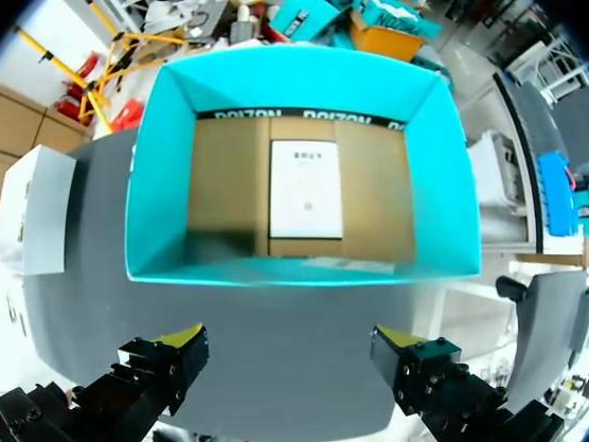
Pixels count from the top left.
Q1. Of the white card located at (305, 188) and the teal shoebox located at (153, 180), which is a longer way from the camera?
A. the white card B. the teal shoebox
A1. A.

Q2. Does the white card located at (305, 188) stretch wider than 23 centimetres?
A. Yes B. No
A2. B.

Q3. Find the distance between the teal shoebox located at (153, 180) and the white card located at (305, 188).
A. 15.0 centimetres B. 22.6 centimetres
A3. B.

